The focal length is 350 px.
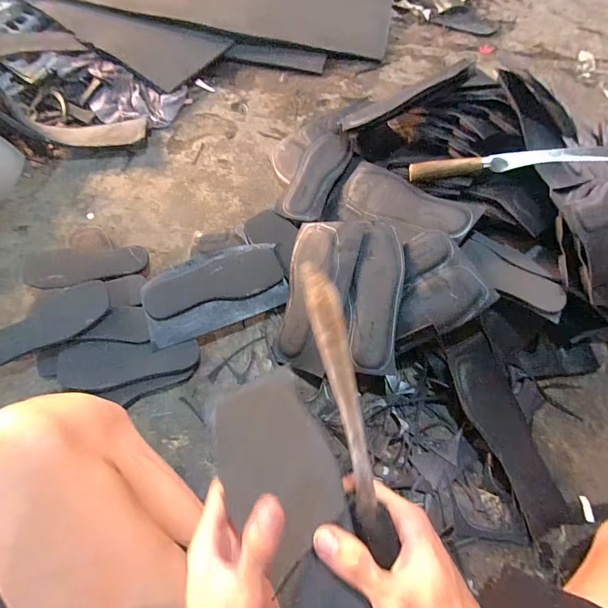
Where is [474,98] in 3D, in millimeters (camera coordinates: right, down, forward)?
(327, -394, 673)

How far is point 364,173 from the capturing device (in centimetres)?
74.2

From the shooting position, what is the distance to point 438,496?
1.770 feet

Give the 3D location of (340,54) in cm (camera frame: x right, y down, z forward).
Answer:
(10.9, -74.6, 104.9)

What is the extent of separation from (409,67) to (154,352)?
41.16 inches

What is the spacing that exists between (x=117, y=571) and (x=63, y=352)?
0.47m

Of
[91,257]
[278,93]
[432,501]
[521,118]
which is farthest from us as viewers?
[278,93]

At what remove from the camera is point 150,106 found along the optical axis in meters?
0.92

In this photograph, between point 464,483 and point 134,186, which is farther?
point 134,186

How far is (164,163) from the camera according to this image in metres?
0.87

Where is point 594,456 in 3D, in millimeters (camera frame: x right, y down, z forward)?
(495, 260, 597)

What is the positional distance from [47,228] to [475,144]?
927mm

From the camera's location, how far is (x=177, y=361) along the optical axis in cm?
64.5

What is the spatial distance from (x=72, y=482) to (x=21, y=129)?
0.95 meters

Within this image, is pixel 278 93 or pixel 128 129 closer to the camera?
pixel 128 129

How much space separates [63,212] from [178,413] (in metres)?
0.55

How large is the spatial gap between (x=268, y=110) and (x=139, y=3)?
24.72 inches

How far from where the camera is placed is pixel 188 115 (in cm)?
94.4

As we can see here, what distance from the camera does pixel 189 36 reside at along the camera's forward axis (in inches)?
43.93

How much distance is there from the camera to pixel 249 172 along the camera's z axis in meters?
0.85

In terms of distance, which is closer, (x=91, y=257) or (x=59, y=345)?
(x=59, y=345)

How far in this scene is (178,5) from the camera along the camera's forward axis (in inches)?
44.99

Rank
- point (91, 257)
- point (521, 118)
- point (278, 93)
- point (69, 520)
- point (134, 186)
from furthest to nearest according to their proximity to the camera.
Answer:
1. point (278, 93)
2. point (134, 186)
3. point (91, 257)
4. point (521, 118)
5. point (69, 520)
